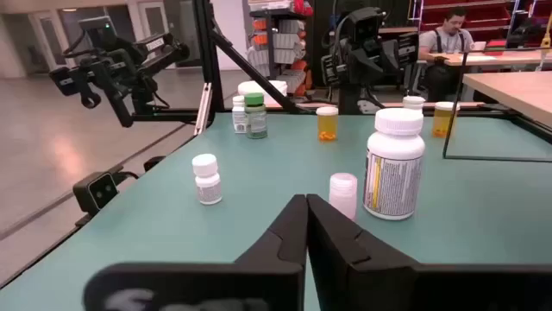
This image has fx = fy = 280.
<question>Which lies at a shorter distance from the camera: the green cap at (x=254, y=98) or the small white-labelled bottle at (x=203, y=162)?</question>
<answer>The nearer one is the small white-labelled bottle.</answer>
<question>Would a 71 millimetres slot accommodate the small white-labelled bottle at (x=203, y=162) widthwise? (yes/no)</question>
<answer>Yes</answer>
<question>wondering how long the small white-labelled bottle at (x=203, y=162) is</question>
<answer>Roughly 7.3 centimetres at its longest.</answer>
